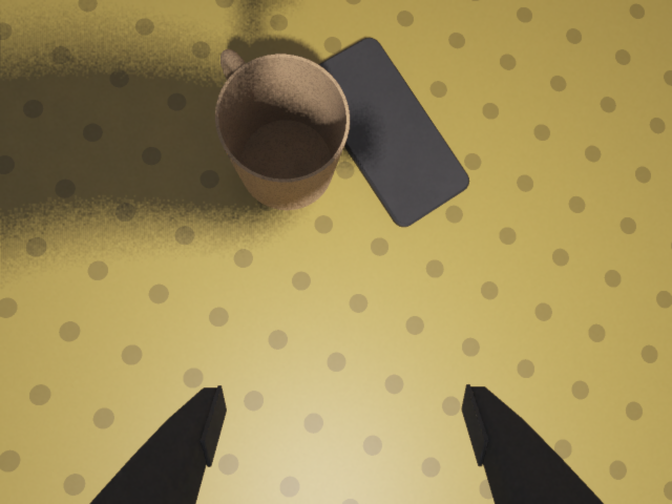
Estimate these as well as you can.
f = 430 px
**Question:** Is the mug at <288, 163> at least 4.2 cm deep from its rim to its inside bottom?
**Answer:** Yes

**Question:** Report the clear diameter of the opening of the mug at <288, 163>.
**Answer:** Approximately 7.6 cm

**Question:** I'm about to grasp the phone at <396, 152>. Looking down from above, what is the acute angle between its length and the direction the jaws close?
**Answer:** Approximately 57°

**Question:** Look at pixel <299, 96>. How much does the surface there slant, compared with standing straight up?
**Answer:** Approximately 1°

